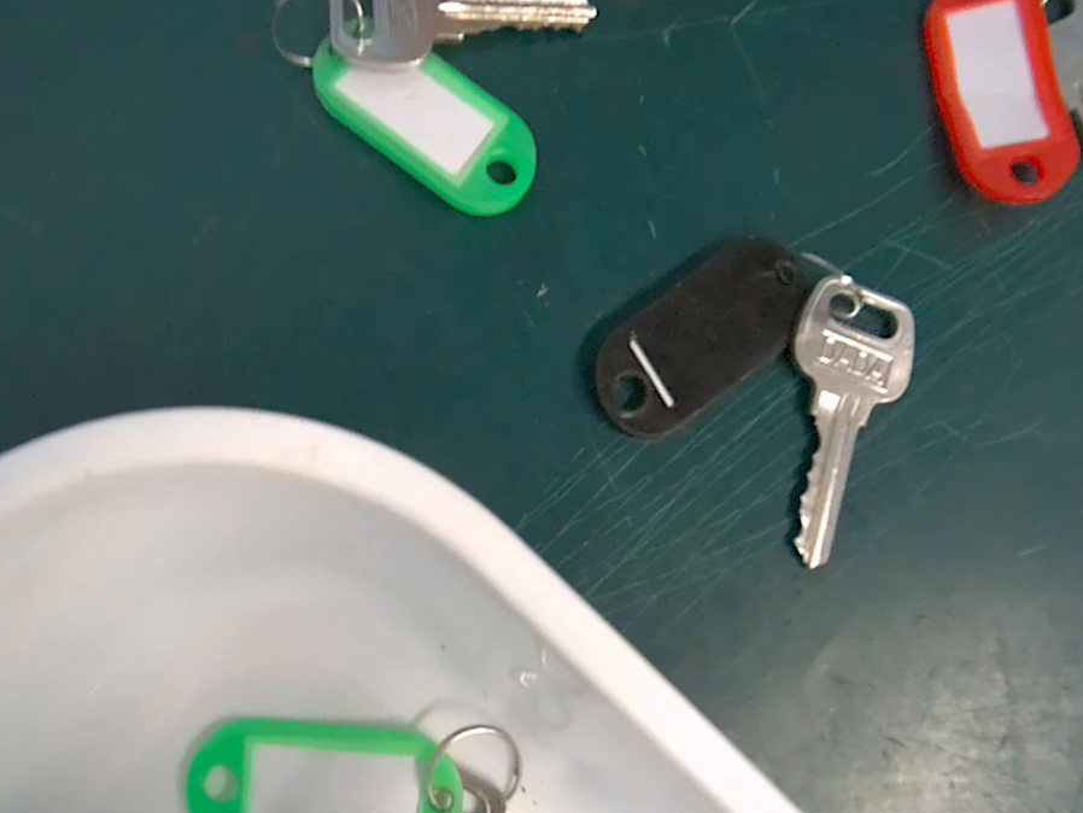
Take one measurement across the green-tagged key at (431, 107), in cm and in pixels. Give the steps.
Real size ~ 2.1 cm
Edge pixels: (393, 160), (458, 72)
Size in the image = sqrt((458 - 393)**2 + (160 - 72)**2) = 109 px
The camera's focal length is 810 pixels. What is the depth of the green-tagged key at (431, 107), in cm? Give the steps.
Depth = focal length * real size / size in the image = 810 * 2.1 / 109 = 15.6 cm
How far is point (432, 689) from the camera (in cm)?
13.9
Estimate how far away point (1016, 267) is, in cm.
16.2
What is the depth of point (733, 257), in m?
0.155
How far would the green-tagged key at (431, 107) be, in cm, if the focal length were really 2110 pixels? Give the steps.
Depth = focal length * real size / size in the image = 2110 * 2.1 / 109 = 40.7 cm
